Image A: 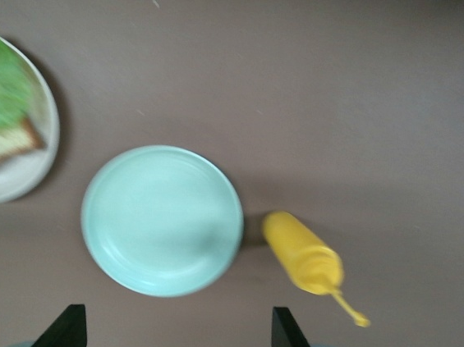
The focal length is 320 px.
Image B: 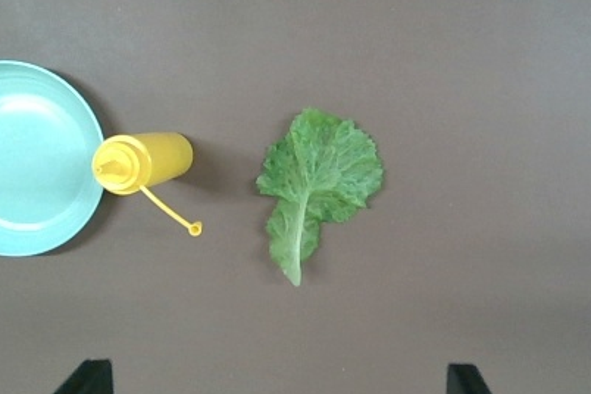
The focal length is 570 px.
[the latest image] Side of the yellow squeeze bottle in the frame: left.
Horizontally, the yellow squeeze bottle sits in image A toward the right.
